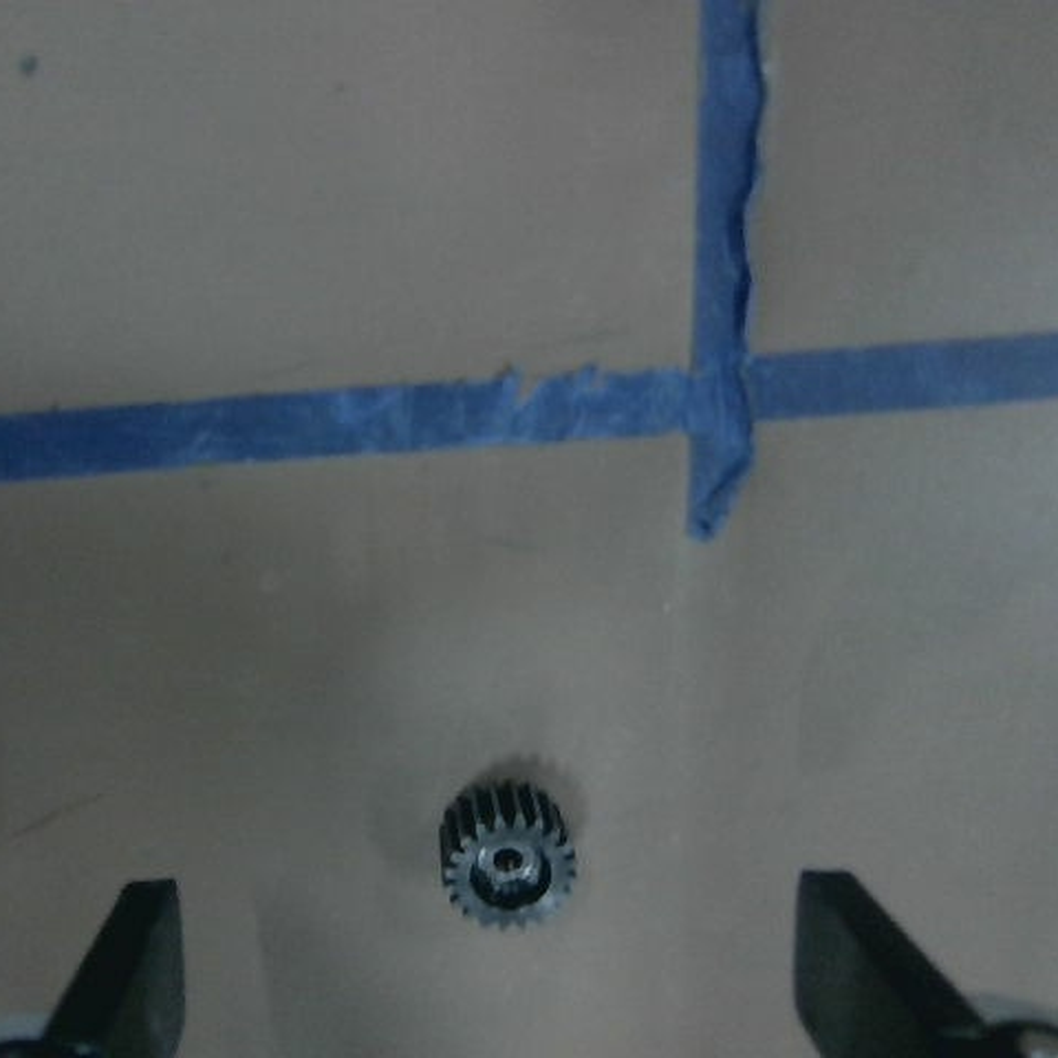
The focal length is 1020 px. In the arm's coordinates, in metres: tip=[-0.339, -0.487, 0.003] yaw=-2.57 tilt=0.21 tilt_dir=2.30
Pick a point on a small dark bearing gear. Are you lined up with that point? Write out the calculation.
Small dark bearing gear: at (510, 862)
Where the gripper would land: (477, 874)
Error right in the picture ≈ 0.006 m
Error up in the picture ≈ 0.000 m
Picture right, in the arm's axes = (cos(yaw), sin(yaw)) = (cos(-2.57), sin(-2.57)) = (-0.841, -0.541)
Picture up, in the arm's axes = (-sin(yaw), cos(yaw)) = (0.541, -0.841)
Move = error right * picture right + error up * picture up = 0.006 * (-0.841, -0.541) + 0.000 * (0.541, -0.841) = (-0.005, -0.003) m
Target = tip + move = (-0.339, -0.487) + (-0.005, -0.003) = (-0.344, -0.490) m
Length of the move = sqrt((-0.005)^2 + (-0.003)^2) = 0.006 m
Lined up (within 0.02 m)? 0.006 < 0.02, so yes
